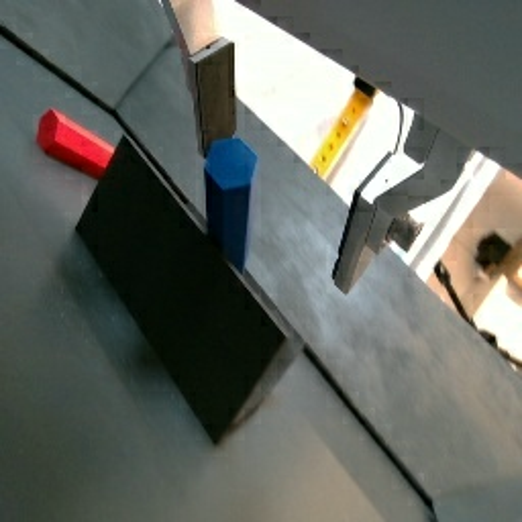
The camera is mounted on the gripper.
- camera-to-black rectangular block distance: 14.3 cm
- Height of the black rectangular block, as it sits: 4.8 cm
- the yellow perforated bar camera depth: 53.8 cm
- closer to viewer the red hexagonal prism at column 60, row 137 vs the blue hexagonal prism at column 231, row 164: the blue hexagonal prism
